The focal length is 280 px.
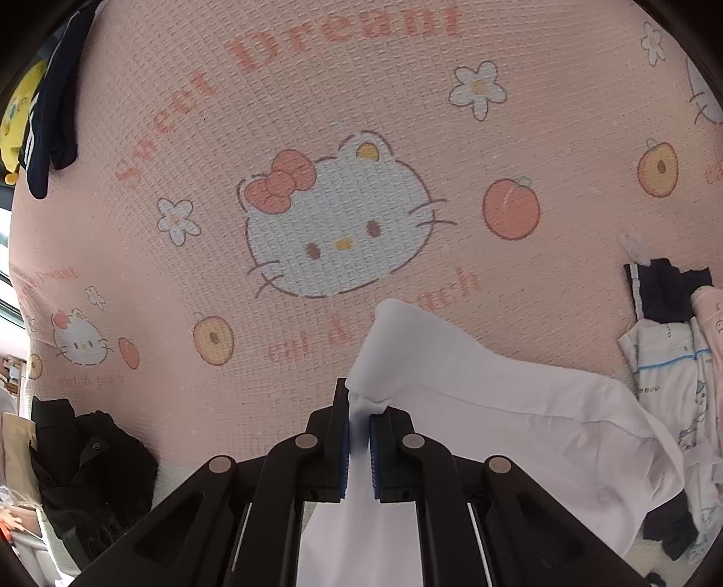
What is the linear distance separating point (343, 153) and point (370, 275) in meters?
0.098

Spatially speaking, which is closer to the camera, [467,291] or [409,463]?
[409,463]

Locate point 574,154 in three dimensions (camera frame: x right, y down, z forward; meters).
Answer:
(0.206, -0.150, 0.176)

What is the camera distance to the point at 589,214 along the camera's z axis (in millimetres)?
178

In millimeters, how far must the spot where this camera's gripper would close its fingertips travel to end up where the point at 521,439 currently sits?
146

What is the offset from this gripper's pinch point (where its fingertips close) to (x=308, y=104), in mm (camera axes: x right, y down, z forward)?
(-41, -197, 42)

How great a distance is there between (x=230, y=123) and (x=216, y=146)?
2.2cm

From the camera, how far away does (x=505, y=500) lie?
0.152 ft

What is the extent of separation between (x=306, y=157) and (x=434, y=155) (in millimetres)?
99

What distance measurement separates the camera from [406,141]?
183 mm

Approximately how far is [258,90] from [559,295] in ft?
0.927

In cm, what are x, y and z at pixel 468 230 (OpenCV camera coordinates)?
(8.7, -6.5, 20.4)

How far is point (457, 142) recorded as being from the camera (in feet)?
0.597

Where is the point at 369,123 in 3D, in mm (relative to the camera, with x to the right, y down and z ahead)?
(8, -144, 178)

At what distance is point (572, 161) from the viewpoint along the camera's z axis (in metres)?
0.179

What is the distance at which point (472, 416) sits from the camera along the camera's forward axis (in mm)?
181

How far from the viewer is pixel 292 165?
0.621 ft

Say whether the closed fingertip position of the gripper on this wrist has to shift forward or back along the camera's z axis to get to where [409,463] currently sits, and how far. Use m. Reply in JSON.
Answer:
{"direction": "back", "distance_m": 0.059}

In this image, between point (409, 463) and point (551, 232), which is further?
point (551, 232)

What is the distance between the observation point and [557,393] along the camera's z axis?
16.8cm

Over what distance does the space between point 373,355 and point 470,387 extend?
0.335 feet

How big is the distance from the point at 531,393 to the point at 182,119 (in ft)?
1.147

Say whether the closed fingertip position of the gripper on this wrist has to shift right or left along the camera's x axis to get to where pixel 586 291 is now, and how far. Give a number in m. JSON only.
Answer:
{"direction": "right", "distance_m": 0.175}

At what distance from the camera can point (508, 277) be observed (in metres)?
0.192

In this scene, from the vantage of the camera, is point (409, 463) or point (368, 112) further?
point (368, 112)
